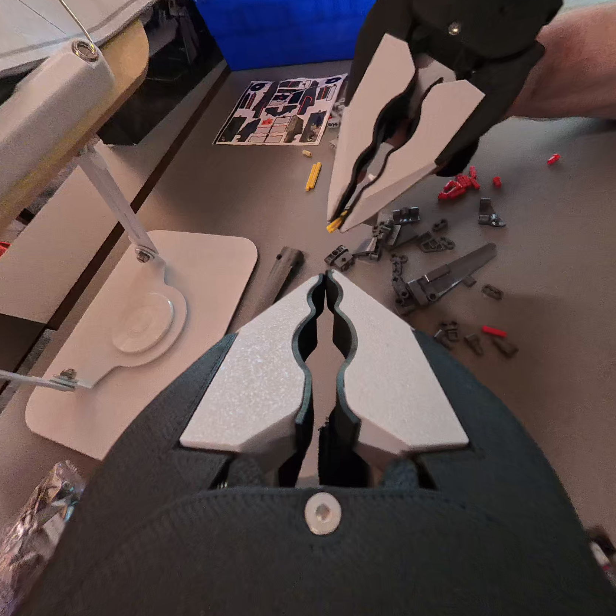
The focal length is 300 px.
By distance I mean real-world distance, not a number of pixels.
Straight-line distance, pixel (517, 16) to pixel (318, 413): 10.0 inches.
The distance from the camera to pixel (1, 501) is 10.1 inches.
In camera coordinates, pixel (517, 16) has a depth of 5.5 inches.
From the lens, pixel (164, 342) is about 11.0 inches away.
